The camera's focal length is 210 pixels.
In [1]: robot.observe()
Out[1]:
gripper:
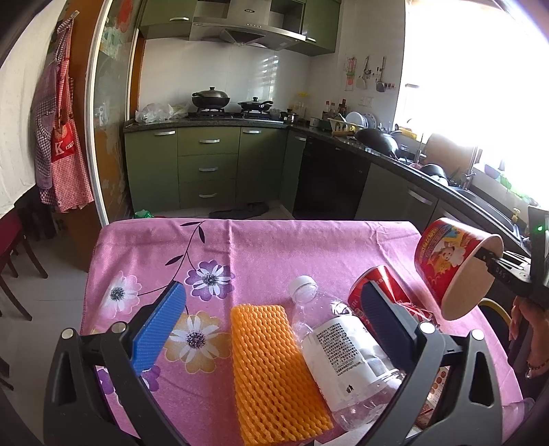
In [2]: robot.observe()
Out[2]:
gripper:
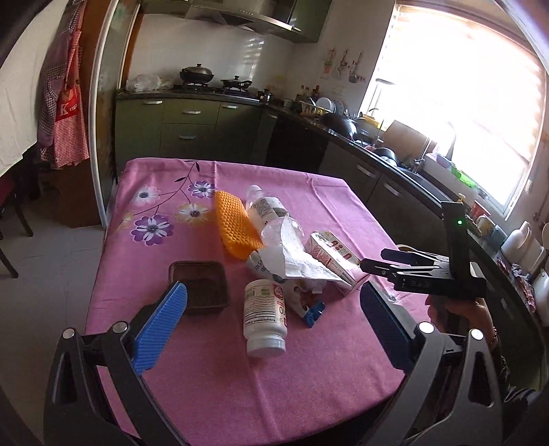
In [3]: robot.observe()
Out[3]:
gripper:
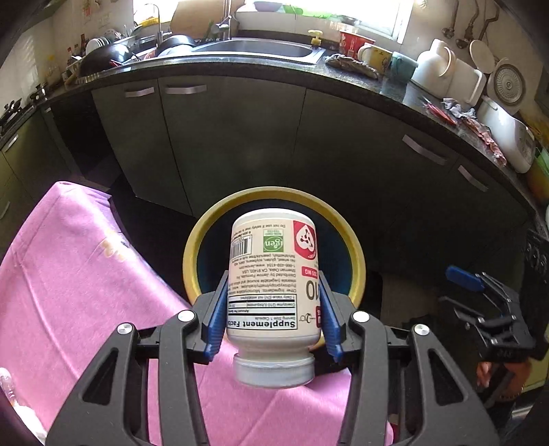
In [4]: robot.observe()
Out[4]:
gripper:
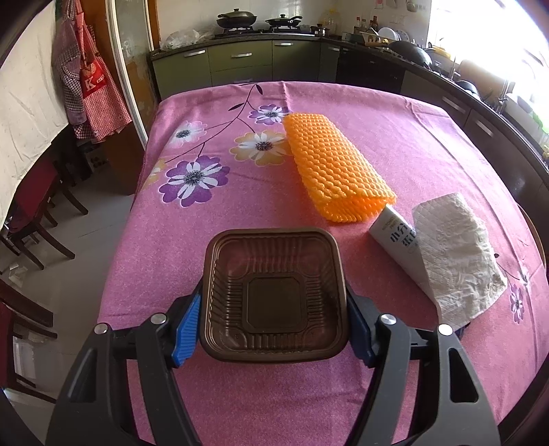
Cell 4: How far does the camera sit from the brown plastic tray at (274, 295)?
113 millimeters, roughly.

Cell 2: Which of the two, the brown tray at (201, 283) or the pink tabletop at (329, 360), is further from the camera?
The more distant is the brown tray.

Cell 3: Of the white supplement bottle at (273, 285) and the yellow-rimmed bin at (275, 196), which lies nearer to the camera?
The closer one is the white supplement bottle.

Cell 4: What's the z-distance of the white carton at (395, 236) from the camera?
122 millimeters.

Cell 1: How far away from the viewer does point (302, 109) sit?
About 2021 millimeters from the camera.

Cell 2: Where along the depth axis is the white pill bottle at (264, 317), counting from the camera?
That's 196 millimeters.

